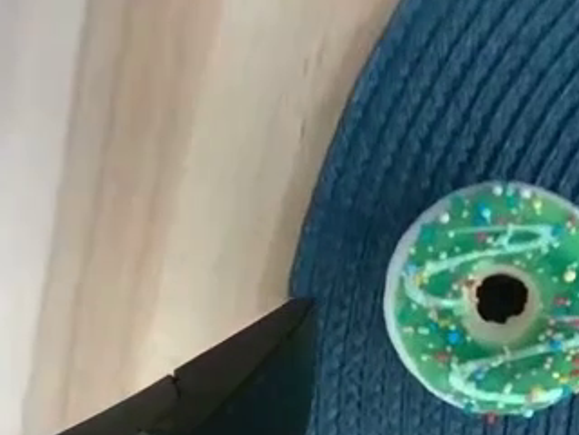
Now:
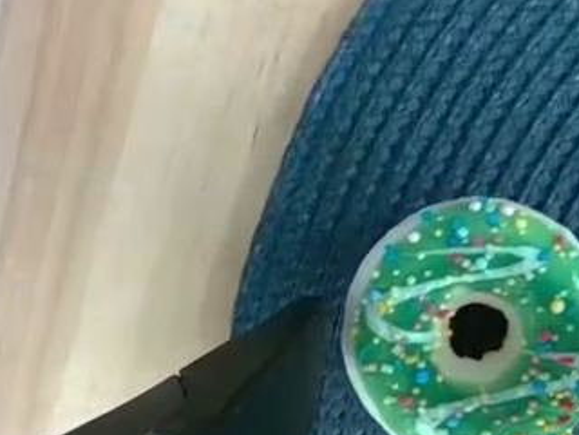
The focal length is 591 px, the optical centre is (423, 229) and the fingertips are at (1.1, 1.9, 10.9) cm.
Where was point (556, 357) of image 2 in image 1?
[569, 320]
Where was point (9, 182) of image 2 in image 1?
[95, 183]
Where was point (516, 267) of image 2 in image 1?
[533, 242]
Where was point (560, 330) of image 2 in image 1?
[572, 296]
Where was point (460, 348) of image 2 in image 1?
[486, 313]
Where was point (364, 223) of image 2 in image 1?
[400, 206]
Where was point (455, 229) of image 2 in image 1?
[479, 210]
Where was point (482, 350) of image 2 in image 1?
[505, 314]
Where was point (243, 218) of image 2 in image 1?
[295, 203]
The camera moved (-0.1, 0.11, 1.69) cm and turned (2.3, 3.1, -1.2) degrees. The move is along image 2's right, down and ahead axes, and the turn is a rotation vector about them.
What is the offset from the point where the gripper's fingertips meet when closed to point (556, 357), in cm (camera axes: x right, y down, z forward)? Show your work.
Match in image 1: (569, 320)
Lens distortion: small
Corrected for the turn = (569, 320) rotated by (-2.3, -3.1, 1.2) degrees = (534, 346)
Shift in x = 534 − 556 = -22 px
Pixels from centre = 534 − 423 = 111 px
Depth = (focal length × move right − pixels from centre × move ahead) ÷ shift = (591 × (-0.1) − 111 × 1.69) ÷ (-22) = (-59.1 − 187.59) ÷ (-22) = -246.69 ÷ (-22) = 11.2 cm
Right of the camera = (x − centre x) × depth ÷ focal length = (556 − 423) × 11.2 ÷ 591 = 2.5 cm
Down from the camera = (y − centre y) × depth ÷ focal length = (357 − 229) × 11.2 ÷ 591 = 2.4 cm
From the fingertips = (right, down, depth) − fingertips = (2.5, 2.4, 11.2) − (1.1, 1.9, 10.9) = (1.4, 0.5, 0.3) cm
Between the fingers? yes
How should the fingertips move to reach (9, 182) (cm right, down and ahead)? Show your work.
Match in image 1: (95, 183)
Lens distortion: small
Corrected for the turn = (95, 183) rotated by (-2.3, -3.1, 1.2) degrees = (54, 198)
Shift in x = 54 − 9 = 45 px
Pixels from centre = 54 − 423 = -369 px
Depth = (focal length × move right − pixels from centre × move ahead) ÷ shift = (591 × (-0.1) − (-369) × 1.69) ÷ 45 = (-59.1 − (-623.61)) ÷ 45 = 564.51 ÷ 45 = 12.5 cm
Right of the camera = (x − centre x) × depth ÷ focal length = (9 − 423) × 12.5 ÷ 591 = -8.8 cm
Down from the camera = (y − centre y) × depth ÷ focal length = (182 − 229) × 12.5 ÷ 591 = -1.0 cm
From the fingertips = (right, down, depth) − fingertips = (-8.8, -1.0, 12.5) − (1.1, 1.9, 10.9) = (-9.9, -2.9, 1.6) cm
Between the fingers? no
